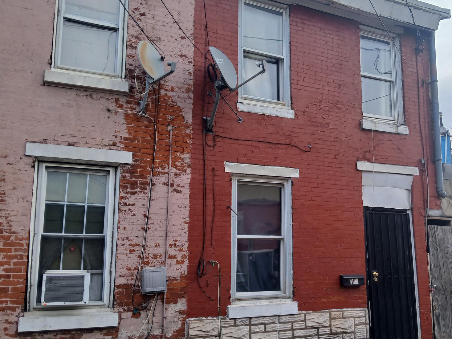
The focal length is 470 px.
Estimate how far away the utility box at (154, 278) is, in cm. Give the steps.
Endpoints: (153, 267), (153, 293)
Real size ≈ 31.3 cm
Size in the image = 293 − 267 = 26 px
Depth = focal length × real size ÷ size in the image = 470 × 31.3 ÷ 26 = 565.8 cm
